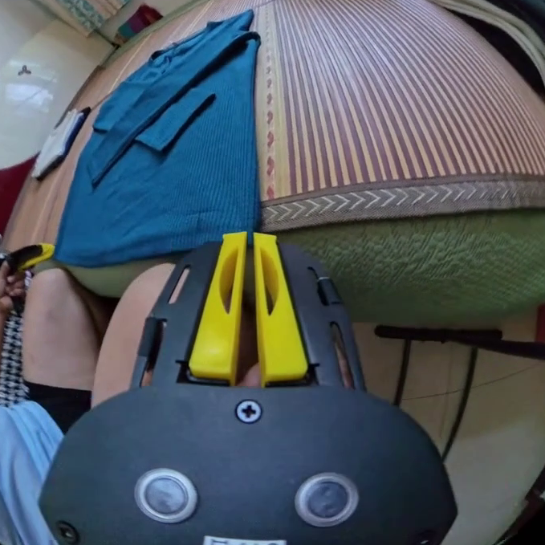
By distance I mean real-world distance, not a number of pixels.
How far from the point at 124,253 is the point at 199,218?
249mm

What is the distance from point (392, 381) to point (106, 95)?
98.13 inches

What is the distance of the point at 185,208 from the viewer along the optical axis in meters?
0.413

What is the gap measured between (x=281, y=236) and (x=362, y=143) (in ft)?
0.647

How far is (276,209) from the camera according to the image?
0.340 metres

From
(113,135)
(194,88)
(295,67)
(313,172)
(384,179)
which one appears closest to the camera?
(384,179)

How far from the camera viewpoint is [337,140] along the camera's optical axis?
0.316 meters

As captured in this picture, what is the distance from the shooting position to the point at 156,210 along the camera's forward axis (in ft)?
1.475

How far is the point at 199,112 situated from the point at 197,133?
3.40 inches

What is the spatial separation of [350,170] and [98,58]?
347.4 cm

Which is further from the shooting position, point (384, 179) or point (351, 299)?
point (351, 299)

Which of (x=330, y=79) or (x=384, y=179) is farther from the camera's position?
(x=330, y=79)

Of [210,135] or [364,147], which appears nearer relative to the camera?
[364,147]

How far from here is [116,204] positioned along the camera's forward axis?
53.8 cm

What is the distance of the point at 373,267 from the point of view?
0.310 meters

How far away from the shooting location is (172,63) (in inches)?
24.35

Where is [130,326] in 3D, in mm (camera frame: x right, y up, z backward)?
(-213, -89, -298)

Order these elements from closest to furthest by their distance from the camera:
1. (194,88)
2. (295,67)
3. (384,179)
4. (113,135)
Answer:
(384,179) → (295,67) → (194,88) → (113,135)

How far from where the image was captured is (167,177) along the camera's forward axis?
46.1cm

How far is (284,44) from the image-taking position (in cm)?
41.1

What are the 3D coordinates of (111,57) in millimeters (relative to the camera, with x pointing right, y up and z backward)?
(-1970, 2592, -1435)

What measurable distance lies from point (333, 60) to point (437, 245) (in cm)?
44.1

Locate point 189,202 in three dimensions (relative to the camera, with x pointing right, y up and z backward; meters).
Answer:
(-0.164, 0.137, -0.412)
